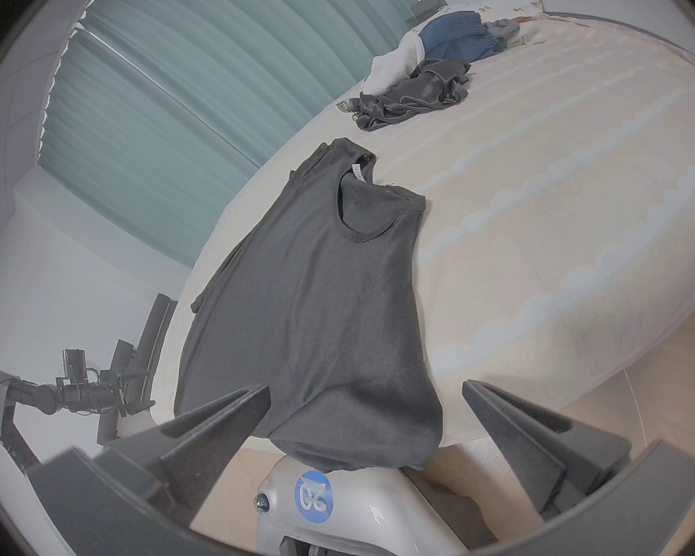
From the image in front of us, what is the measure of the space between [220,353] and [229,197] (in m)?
1.883

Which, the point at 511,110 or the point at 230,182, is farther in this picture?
the point at 230,182

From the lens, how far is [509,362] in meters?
0.092

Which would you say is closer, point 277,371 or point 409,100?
point 277,371

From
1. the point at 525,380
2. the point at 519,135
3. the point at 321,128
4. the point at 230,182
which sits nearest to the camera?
the point at 525,380

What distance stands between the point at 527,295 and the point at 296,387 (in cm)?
18.9

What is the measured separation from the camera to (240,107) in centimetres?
117.7

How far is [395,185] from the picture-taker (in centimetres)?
22.5

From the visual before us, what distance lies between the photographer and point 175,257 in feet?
7.069

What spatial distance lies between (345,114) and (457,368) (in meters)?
0.758

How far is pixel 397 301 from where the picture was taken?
0.144 m

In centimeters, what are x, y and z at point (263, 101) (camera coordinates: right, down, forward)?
(-61.3, -124.1, 117.9)

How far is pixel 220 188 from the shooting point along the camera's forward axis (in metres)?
1.647

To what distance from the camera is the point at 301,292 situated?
0.236 meters

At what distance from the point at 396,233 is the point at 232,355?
281 millimetres

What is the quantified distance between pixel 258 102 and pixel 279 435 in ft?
5.944

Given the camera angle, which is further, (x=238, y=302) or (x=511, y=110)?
(x=238, y=302)

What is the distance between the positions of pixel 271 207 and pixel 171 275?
2.523 meters

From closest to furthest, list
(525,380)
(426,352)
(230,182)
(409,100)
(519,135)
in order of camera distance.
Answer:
(525,380)
(426,352)
(519,135)
(409,100)
(230,182)

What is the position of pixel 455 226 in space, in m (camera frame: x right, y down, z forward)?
(0.082, -0.040, 0.148)

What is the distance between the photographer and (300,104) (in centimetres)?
123.7

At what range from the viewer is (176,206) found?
1679mm

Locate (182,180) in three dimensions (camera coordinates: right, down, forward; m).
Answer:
(-1.473, -0.861, 1.502)
